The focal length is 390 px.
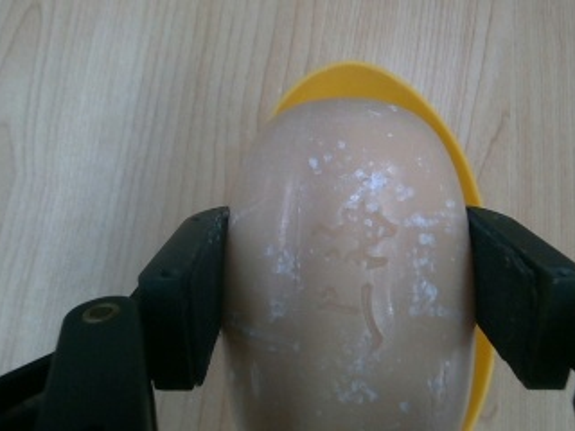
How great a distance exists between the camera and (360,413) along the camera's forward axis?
65 mm

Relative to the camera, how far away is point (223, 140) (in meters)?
0.178

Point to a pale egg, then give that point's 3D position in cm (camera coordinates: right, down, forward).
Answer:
[351, 270], at (1.1, 1.0, 6.9)

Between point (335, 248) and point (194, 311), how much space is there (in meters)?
0.027

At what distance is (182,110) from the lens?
18.0 centimetres

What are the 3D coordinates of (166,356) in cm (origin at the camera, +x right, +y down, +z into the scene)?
(-2.1, 2.4, 6.8)

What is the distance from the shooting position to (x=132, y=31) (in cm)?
18.7

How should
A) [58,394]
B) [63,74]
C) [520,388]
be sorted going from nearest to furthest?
[58,394] < [520,388] < [63,74]

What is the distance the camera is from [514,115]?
0.182m

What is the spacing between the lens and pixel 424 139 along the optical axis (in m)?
0.079

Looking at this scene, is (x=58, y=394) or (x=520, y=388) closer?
(x=58, y=394)

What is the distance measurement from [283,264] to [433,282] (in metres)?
0.028

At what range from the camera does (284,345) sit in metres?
0.068

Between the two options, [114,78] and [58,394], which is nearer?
[58,394]

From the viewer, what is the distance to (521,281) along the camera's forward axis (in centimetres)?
6.6

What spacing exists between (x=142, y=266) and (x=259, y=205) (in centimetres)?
10.9

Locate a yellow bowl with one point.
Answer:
[462, 171]

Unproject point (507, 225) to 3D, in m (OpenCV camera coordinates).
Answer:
(0.046, 0.002, 0.078)

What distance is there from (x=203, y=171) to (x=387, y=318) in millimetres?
126
